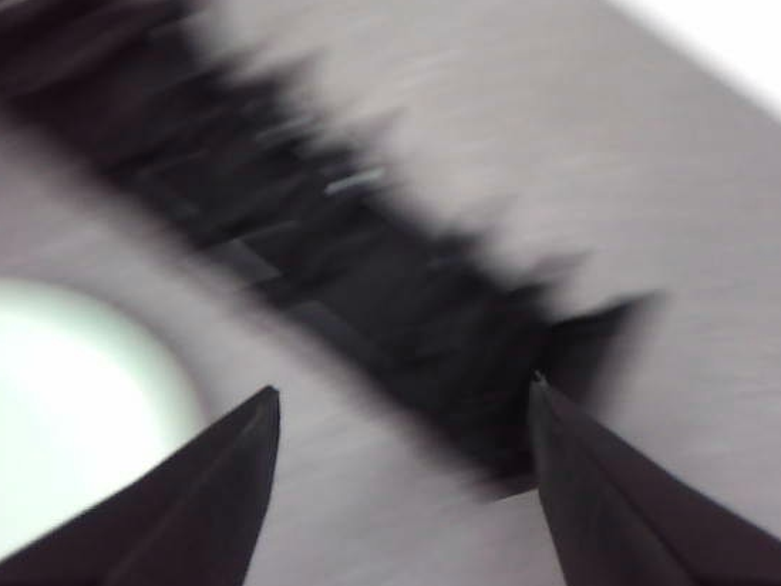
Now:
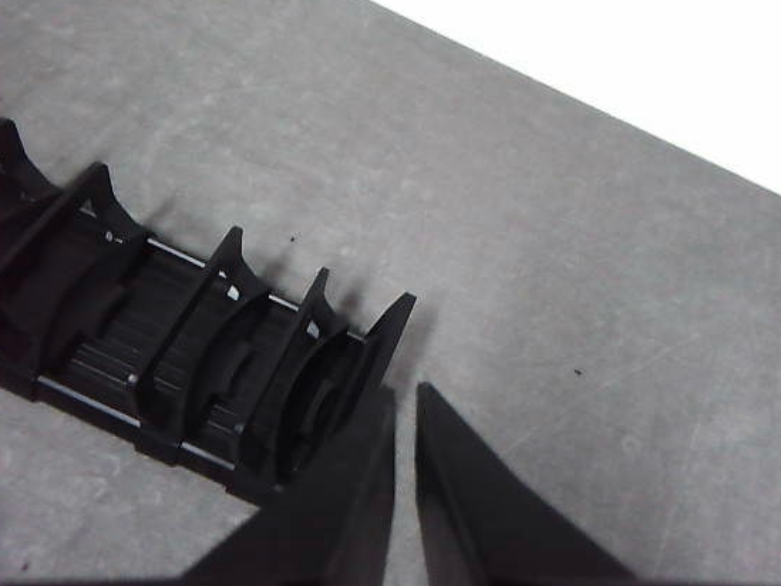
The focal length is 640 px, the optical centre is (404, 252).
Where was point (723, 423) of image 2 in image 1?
out of view
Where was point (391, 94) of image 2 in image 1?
[578, 80]
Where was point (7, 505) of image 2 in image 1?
hidden
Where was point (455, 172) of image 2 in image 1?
[637, 169]
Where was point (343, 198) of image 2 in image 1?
[529, 180]
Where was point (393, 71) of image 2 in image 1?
[581, 56]
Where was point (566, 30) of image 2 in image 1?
[768, 38]
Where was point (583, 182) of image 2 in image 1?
[761, 198]
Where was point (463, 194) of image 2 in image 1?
[643, 193]
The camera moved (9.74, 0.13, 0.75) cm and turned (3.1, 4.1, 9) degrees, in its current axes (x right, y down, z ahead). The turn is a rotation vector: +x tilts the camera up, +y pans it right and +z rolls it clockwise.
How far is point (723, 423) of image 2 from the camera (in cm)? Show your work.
Match in image 1: out of view, so can't triangulate
Depth by eye ≈ 46.5 cm
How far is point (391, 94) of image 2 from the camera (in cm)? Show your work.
Match in image 1: (578, 80)
Lens distortion: small
Without the rotation = (578, 80) rotated by (-3.1, -4.1, -9) degrees = (502, 98)
Shift in x = 502 − 391 = 111 px
Pixels from centre = 502 − 404 = 98 px
Depth = (focal length × move right − pixels from centre × move ahead) ÷ shift = (640 × 9.74 − 98 × 0.75) ÷ 111 = (6233.6 − 73.5) ÷ 111 = 6160.1 ÷ 111 = 55.5 cm
